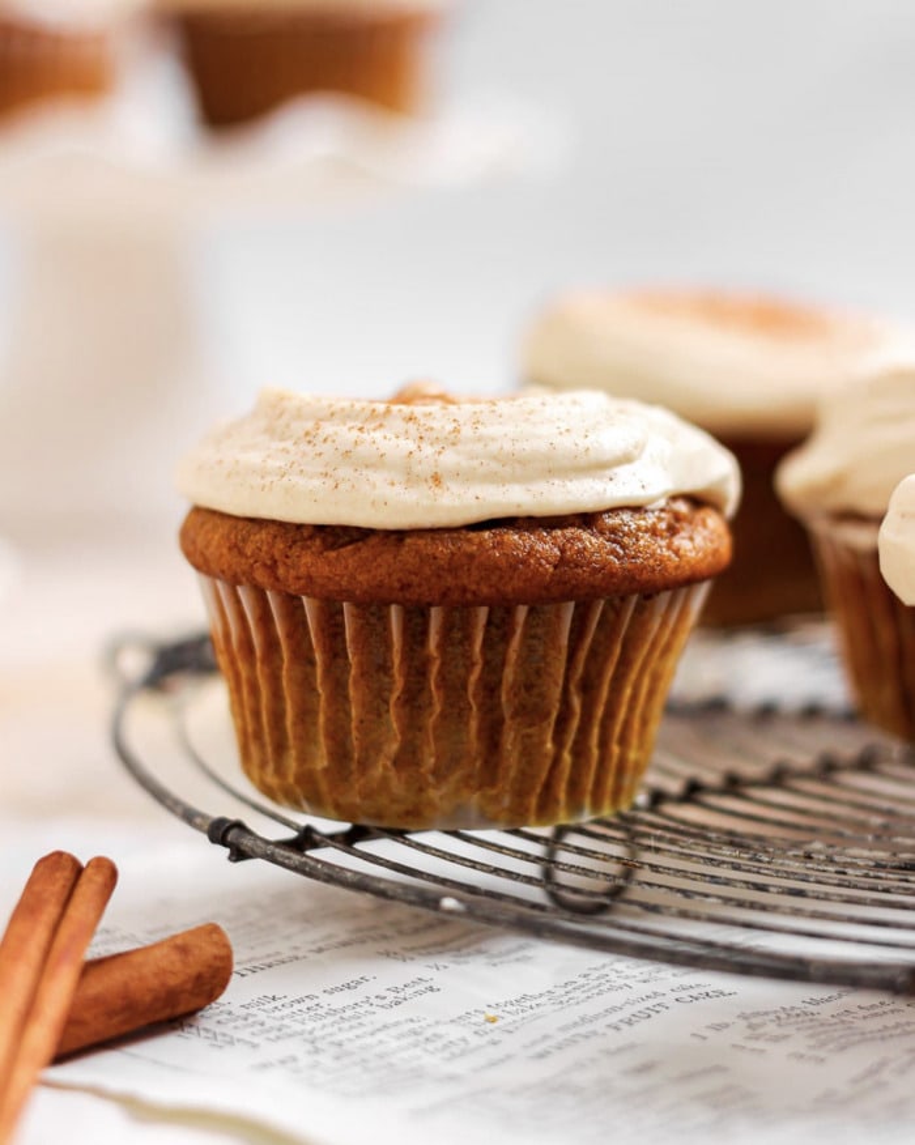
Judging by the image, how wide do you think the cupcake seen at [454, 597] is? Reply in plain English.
Maybe 6.7 cm.
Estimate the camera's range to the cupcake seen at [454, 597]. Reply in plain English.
32.4 cm from the camera.
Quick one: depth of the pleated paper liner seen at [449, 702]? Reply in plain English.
I'd estimate 33.5 cm.
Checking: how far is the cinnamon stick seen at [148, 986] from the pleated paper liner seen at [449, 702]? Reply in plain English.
5.9 cm or so.
